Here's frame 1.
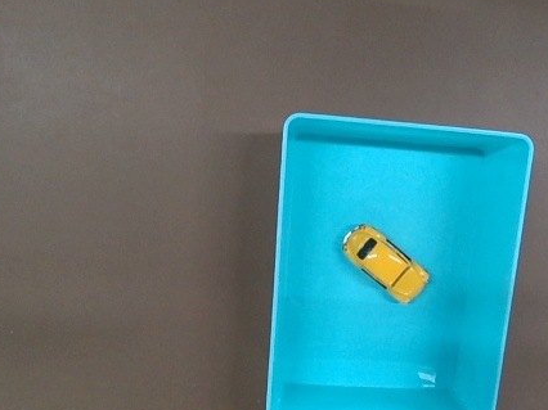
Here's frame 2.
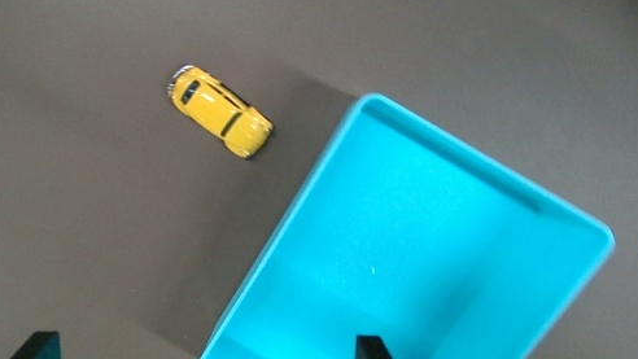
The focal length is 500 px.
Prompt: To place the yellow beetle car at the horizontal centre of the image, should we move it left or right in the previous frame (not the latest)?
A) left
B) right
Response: A

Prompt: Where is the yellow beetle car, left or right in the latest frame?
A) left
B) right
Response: A

